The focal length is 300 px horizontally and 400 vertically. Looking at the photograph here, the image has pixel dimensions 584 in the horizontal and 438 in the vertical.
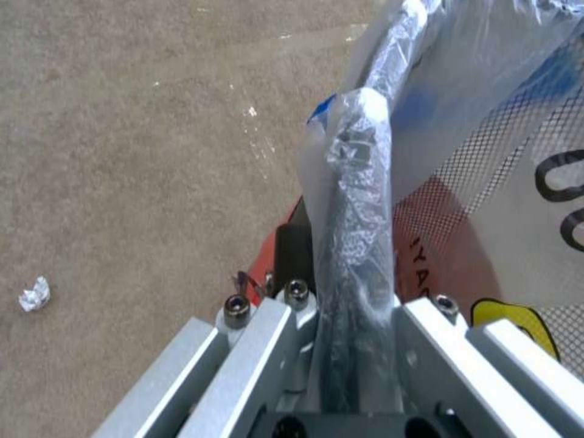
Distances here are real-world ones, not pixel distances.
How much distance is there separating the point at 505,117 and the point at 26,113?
59.3cm

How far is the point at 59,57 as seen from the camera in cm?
48.7

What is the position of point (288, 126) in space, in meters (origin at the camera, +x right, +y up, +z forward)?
(-0.009, 0.140, 0.600)

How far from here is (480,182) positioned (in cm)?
20.2

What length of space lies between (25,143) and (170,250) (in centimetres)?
23.5

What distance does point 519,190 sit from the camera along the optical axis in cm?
18.9

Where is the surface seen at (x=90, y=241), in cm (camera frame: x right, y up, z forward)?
(-28.5, -2.3, 41.6)

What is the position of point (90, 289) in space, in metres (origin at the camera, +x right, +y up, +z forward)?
(-0.272, -0.071, 0.398)

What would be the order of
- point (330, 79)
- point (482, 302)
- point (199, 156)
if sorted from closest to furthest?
point (482, 302)
point (199, 156)
point (330, 79)

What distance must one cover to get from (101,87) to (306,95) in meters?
0.38

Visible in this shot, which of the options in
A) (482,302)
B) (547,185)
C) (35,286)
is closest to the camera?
(547,185)

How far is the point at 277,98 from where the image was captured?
61.6cm

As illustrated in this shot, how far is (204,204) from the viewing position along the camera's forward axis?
490 millimetres

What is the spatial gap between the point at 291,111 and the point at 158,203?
0.978 feet

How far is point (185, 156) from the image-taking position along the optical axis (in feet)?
1.66

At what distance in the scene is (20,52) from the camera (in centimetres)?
46.9

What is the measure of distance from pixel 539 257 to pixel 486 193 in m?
0.04

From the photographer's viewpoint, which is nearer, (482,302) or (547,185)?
(547,185)

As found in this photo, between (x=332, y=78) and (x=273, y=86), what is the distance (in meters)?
0.15

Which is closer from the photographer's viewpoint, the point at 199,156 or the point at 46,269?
the point at 46,269

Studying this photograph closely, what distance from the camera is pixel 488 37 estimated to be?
0.15 meters

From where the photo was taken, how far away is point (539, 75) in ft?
0.53

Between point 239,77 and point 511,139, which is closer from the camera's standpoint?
point 511,139
